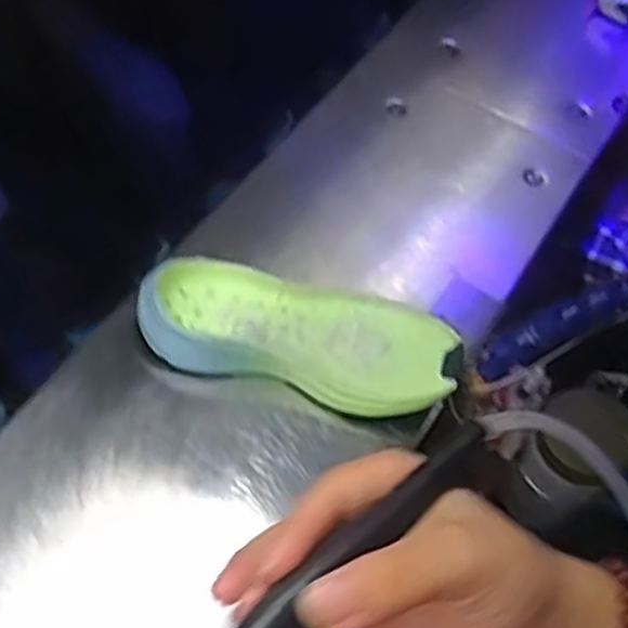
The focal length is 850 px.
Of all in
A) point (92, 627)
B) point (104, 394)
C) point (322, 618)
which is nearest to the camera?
point (322, 618)

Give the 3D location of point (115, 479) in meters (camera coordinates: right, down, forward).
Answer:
(-0.132, 0.110, 0.559)

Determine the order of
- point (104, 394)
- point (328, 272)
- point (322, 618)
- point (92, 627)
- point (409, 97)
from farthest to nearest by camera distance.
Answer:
1. point (409, 97)
2. point (328, 272)
3. point (104, 394)
4. point (92, 627)
5. point (322, 618)

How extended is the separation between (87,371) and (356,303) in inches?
8.03

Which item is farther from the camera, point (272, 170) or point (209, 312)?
point (272, 170)

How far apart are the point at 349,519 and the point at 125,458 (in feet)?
1.060

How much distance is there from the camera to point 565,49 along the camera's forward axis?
0.883 meters

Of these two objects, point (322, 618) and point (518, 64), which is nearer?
point (322, 618)

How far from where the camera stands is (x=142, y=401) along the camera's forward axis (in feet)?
1.964

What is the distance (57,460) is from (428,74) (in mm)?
521

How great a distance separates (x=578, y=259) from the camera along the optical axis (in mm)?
932

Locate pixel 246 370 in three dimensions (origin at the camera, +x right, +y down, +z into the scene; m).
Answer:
(-0.048, 0.040, 0.594)

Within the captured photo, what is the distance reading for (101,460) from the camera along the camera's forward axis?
22.30 inches

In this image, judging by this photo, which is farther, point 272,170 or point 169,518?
point 272,170

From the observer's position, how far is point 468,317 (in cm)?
66.0

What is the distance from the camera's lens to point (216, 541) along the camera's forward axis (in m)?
0.538

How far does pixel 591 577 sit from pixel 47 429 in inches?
15.46

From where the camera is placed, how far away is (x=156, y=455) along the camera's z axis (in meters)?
0.573

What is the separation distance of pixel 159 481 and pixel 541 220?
39.5cm

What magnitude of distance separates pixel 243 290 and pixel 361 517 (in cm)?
35.6

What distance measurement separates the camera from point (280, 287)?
2.044 ft

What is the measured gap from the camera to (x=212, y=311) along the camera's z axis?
61.4 centimetres

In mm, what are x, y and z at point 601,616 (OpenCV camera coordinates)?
(103, 108, 301)
